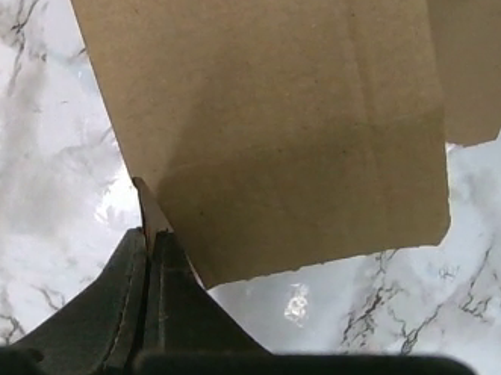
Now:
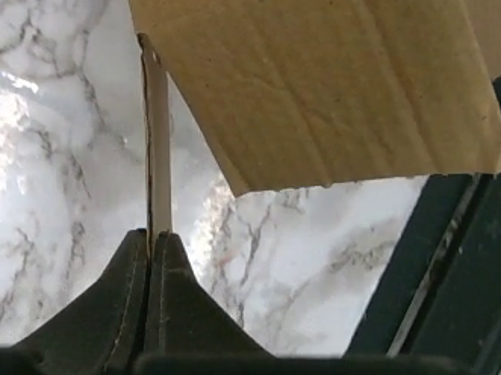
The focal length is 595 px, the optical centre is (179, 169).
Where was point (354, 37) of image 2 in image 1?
moved
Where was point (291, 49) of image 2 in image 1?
moved
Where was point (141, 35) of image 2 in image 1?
moved
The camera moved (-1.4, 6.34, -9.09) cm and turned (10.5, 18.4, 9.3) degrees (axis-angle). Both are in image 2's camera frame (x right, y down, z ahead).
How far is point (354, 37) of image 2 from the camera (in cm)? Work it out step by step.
Match in image 1: it moved, so can't triangulate
Estimated depth ≈ 9.5 cm
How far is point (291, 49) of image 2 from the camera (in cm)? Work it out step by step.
Match in image 1: it moved, so can't triangulate
Estimated depth ≈ 10.1 cm
